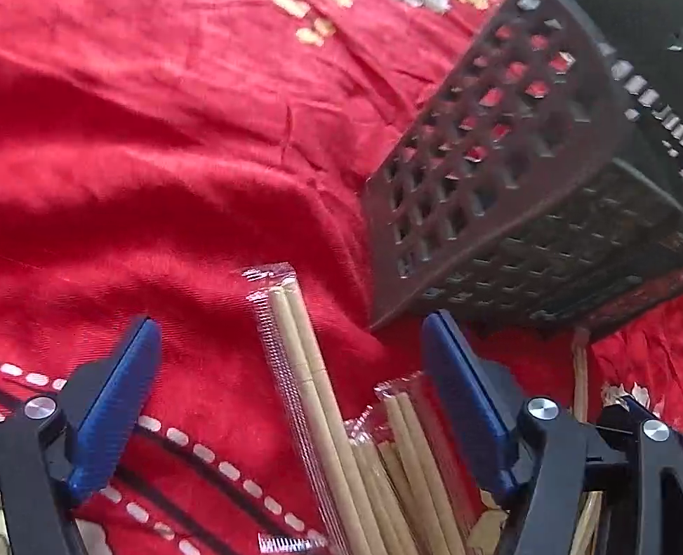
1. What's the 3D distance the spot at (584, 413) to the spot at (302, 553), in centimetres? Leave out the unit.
16.4
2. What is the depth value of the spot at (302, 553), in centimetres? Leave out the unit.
11.5
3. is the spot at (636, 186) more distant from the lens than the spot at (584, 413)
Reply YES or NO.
NO
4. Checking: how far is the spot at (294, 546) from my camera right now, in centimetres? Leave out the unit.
11.6
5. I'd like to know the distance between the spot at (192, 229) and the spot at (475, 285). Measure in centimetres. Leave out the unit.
9.9
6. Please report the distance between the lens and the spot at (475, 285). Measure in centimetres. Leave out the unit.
14.8
